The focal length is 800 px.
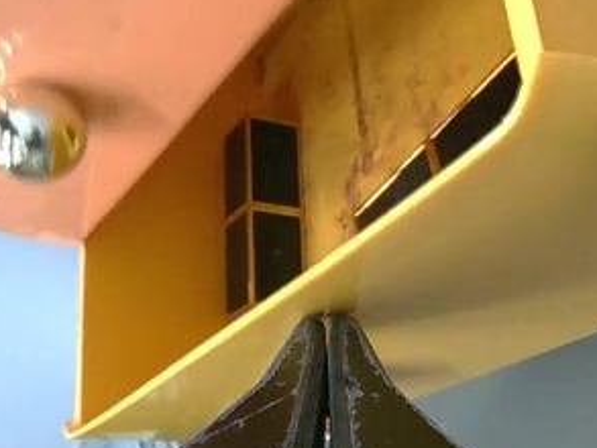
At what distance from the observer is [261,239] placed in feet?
0.938

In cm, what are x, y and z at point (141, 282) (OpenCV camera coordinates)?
(-5.5, 2.1, 28.7)

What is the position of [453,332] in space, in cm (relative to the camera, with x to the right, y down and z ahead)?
(3.3, 2.3, 16.9)

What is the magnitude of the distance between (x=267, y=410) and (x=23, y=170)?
0.108 m

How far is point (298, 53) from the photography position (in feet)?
1.034

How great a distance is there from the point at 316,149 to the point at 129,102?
119 mm

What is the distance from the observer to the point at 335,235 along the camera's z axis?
276mm

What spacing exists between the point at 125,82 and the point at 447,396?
243mm

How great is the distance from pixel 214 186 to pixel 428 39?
10.8 centimetres

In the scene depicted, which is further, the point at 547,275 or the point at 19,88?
the point at 19,88

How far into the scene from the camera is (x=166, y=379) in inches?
7.46

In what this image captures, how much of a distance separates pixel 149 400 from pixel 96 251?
9.0cm

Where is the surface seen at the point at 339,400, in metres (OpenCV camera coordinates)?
(0.005, 0.022, 0.101)

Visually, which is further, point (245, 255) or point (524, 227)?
point (245, 255)

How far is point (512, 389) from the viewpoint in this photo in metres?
0.329

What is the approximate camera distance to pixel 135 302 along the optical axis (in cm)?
28.4

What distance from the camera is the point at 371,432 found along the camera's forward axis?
0.294 feet

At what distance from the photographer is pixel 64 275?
29.82 inches

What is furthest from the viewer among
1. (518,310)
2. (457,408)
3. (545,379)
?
(457,408)

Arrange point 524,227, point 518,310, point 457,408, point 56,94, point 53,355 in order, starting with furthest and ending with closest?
1. point 53,355
2. point 457,408
3. point 56,94
4. point 518,310
5. point 524,227

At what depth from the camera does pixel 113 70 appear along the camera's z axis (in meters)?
0.174

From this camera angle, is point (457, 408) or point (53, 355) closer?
point (457, 408)
